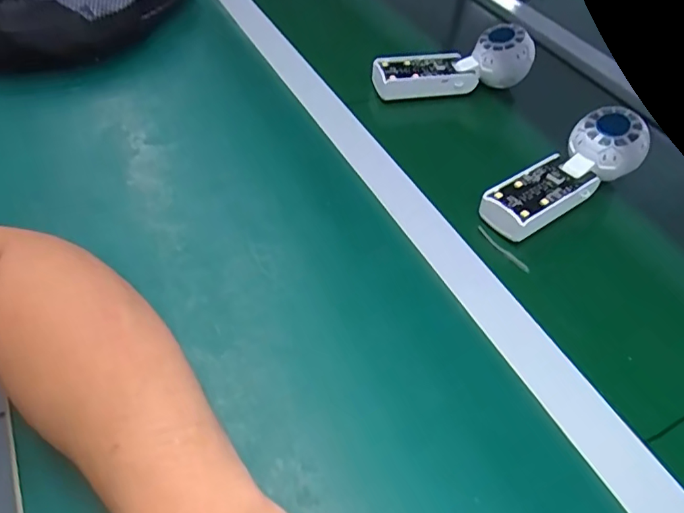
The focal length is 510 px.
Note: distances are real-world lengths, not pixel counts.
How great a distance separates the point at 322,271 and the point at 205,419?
0.17 meters

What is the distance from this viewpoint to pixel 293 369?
0.33 metres

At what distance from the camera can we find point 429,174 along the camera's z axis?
669 millimetres

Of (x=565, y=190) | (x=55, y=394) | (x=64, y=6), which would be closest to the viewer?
(x=55, y=394)

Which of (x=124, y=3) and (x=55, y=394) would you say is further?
(x=124, y=3)

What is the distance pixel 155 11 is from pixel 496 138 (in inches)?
17.03

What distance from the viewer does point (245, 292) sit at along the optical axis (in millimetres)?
365

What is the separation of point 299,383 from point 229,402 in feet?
0.15

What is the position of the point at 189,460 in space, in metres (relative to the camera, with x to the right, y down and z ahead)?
(-0.065, 0.087, 0.217)

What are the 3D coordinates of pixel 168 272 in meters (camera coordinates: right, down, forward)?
(-0.128, 0.012, 0.377)

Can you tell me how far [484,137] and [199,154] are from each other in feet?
1.16

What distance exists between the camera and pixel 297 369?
329 millimetres

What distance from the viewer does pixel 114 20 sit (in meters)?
0.55

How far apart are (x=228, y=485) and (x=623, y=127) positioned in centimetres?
41.8

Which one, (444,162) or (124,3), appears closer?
(124,3)

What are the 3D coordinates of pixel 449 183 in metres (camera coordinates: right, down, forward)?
(0.145, -0.098, 0.686)

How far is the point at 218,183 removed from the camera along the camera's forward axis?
44.1 centimetres

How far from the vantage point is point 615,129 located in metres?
0.44

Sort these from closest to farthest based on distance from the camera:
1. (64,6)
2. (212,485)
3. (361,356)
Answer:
1. (212,485)
2. (361,356)
3. (64,6)

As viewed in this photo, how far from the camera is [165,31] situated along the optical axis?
58.6cm

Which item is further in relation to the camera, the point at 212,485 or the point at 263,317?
the point at 263,317

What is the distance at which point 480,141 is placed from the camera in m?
0.64

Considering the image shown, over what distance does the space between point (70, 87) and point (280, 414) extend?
0.42 meters
